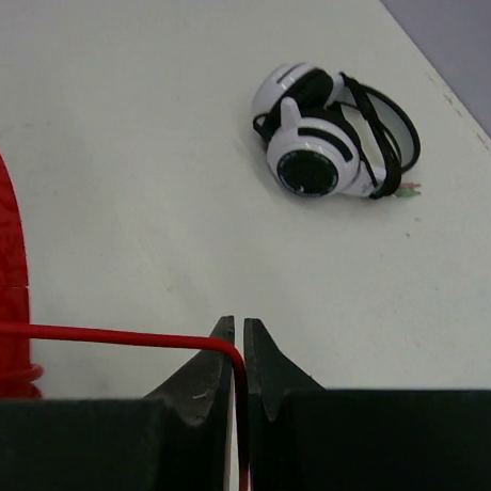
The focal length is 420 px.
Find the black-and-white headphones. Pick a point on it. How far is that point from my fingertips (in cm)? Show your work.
Where the fingertips would meet: at (238, 325), depth ≈ 14.9 cm
Black-and-white headphones: at (318, 159), depth ≈ 41.7 cm
Ahead = object depth - fingertip depth = 41.7 - 14.9 = 26.8 cm
Right of the fingertips ≈ 7.6 cm
Down from the fingertips ≈ -12.2 cm
Distance = √(ahead² + right² + down²) = √(26.8² + 7.6² + (-12.2)²) = 30.4 cm
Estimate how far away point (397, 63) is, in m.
0.595
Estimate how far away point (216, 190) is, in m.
0.475
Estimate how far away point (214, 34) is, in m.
0.558
